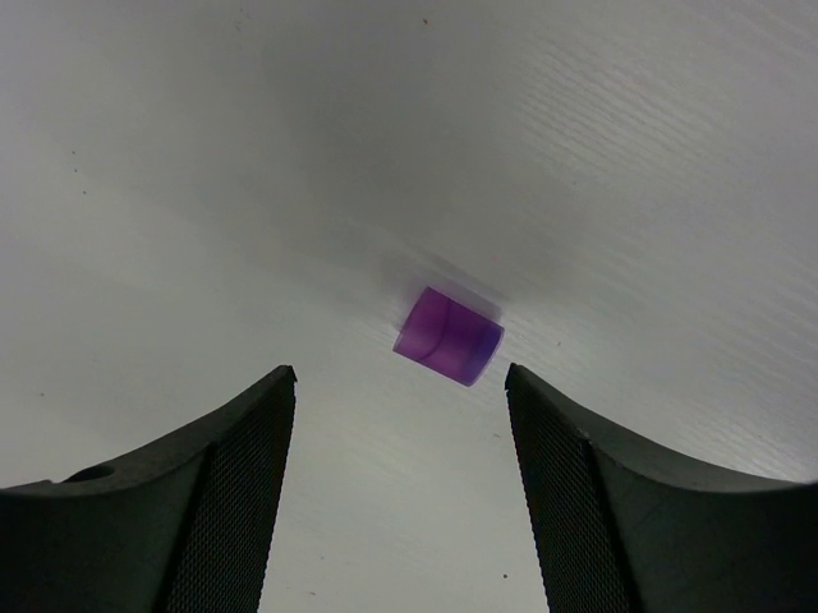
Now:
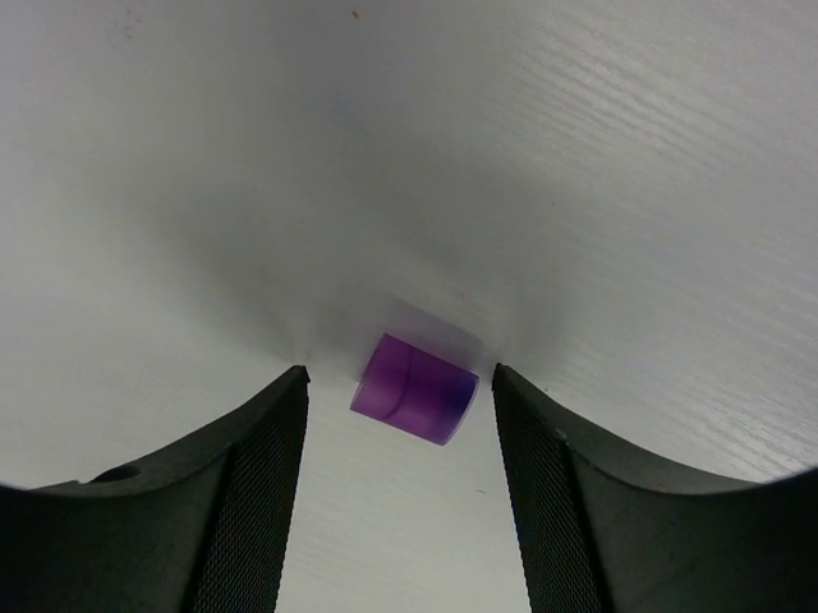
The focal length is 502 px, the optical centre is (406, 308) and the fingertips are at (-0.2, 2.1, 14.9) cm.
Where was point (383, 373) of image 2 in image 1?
[423, 321]
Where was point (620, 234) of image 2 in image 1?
[630, 212]
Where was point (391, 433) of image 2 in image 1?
[427, 372]
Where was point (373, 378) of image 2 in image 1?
[414, 325]
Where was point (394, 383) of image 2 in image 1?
[432, 329]
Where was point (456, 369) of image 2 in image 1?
[485, 320]
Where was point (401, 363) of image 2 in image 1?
[440, 312]
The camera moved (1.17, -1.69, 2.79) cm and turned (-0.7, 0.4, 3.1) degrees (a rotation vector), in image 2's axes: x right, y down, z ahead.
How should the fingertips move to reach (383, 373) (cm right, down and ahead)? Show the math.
In image 1: (423, 321)
Lens distortion: small
Corrected for the turn = (423, 321) rotated by (0.7, -0.4, -3.1) degrees = (420, 314)
Parallax in y = 314 - 373 = -59 px
Pixels from centre = 314 - 308 = 6 px
Depth = (focal length · move down - pixels from centre · move ahead) / parallax = (502 · (-1.69) - 6 · 2.79) / (-59) = (-848.38 - 16.74) / (-59) = -865.12 / (-59) = 14.7 cm
Right of the camera = (x - centre x) · depth / focal length = (383 - 406) · 14.7 / 502 = -0.7 cm
Down from the camera = (y - centre y) · depth / focal length = (373 - 308) · 14.7 / 502 = 1.9 cm
From the fingertips = (right, down, depth) - fingertips = (-0.7, 1.9, 14.7) - (-0.2, 2.1, 14.9) = (-0.5, -0.2, -0.2) cm
Between the fingers? yes
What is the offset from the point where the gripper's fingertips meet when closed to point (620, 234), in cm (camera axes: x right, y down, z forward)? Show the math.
In image 1: (630, 212)
Lens distortion: small
Corrected for the turn = (630, 212) rotated by (0.7, -0.4, -3.1) degrees = (621, 194)
Parallax in y = 194 - 234 = -40 px
Pixels from centre = 194 - 308 = -114 px
Depth = (focal length · move down - pixels from centre · move ahead) / parallax = (502 · (-1.69) - (-114) · 2.79) / (-40) = (-848.38 - (-318.06)) / (-40) = -530.32 / (-40) = 13.3 cm
Right of the camera = (x - centre x) · depth / focal length = (620 - 406) · 13.3 / 502 = 5.7 cm
Down from the camera = (y - centre y) · depth / focal length = (234 - 308) · 13.3 / 502 = -2.0 cm
From the fingertips = (right, down, depth) - fingertips = (5.7, -2.0, 13.3) - (-0.2, 2.1, 14.9) = (5.9, -4.1, -1.6) cm
Between the fingers? no
